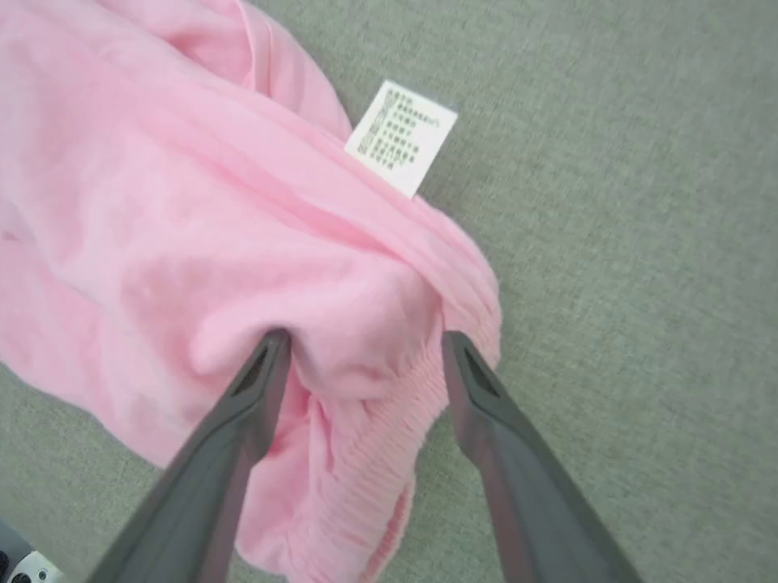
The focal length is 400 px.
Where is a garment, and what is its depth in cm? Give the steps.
Pixel: (92, 202)
Edges: (44, 392), (302, 49)
Apparent size = sqrt((302 - 44)^2 + (392 - 49)^2) = 429 px
Real size: about 16.5 cm
Depth = focal length * real size / apparent size = 400 * 16.5 / 429 = 15.4 cm
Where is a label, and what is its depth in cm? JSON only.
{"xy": [402, 138], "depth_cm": 12.4}
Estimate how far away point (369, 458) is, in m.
0.12
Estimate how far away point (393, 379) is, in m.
0.12
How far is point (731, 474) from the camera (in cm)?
12.4
